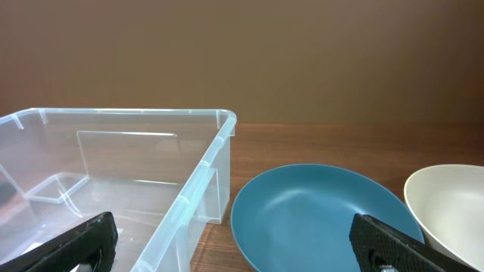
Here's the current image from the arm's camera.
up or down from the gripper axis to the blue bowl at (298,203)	down
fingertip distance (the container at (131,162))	37.3 cm
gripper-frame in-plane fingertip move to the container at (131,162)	18.7 cm to the left, then 14.6 cm down
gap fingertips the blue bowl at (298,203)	28.4 cm
